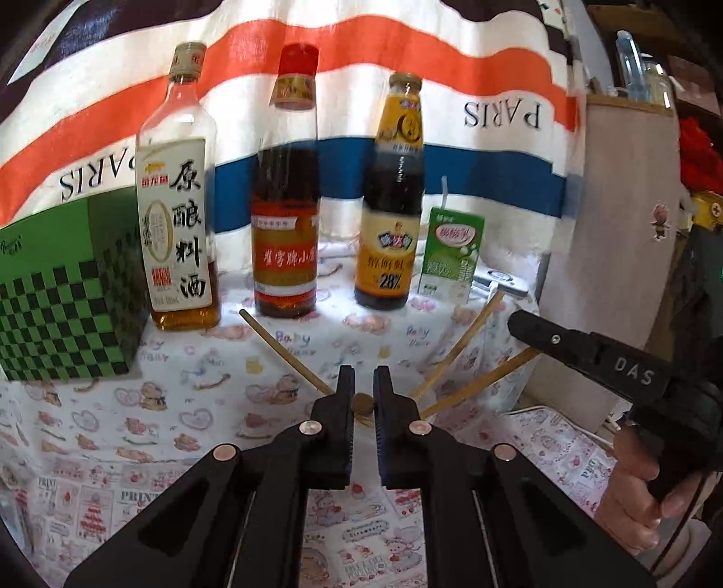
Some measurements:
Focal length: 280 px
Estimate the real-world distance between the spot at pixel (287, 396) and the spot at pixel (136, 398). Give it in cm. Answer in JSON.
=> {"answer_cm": 15.1}
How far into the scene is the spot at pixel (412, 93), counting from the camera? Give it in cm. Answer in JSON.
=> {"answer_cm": 20.6}
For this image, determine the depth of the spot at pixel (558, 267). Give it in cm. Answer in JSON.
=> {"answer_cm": 34.6}
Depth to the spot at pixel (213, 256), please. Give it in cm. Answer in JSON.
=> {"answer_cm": 21.3}
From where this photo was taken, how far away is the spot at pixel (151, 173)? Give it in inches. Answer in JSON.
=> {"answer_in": 5.8}
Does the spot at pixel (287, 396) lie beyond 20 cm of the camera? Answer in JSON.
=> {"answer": true}
